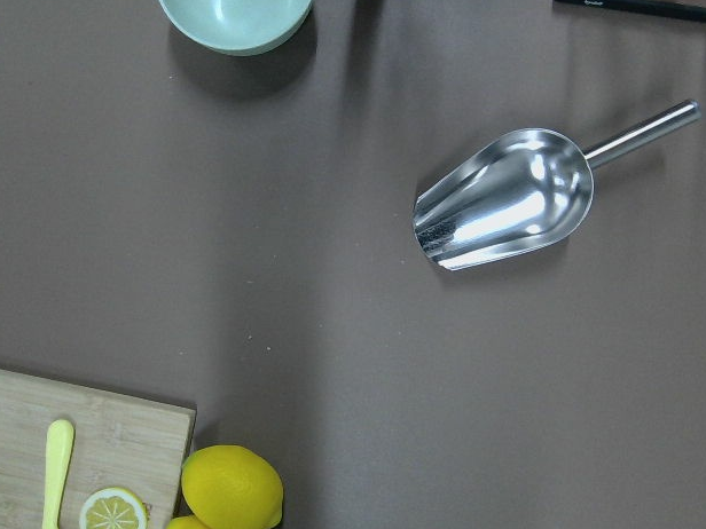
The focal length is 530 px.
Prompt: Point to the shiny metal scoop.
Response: column 501, row 198

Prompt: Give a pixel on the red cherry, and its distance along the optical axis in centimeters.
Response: not in the image

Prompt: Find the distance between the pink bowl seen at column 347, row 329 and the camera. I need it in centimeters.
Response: not in frame

